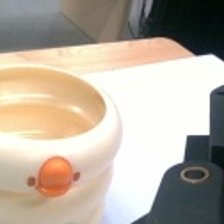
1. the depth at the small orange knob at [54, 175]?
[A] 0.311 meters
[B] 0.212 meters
[B] 0.212 meters
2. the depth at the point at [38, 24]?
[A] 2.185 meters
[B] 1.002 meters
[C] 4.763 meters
[A] 2.185 meters
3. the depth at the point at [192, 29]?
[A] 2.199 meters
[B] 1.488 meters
[B] 1.488 meters
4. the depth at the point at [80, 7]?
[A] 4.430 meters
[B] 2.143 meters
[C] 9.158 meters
[B] 2.143 meters
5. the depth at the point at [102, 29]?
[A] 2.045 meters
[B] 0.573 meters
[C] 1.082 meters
[A] 2.045 meters
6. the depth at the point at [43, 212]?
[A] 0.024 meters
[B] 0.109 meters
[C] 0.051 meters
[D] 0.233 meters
[D] 0.233 meters
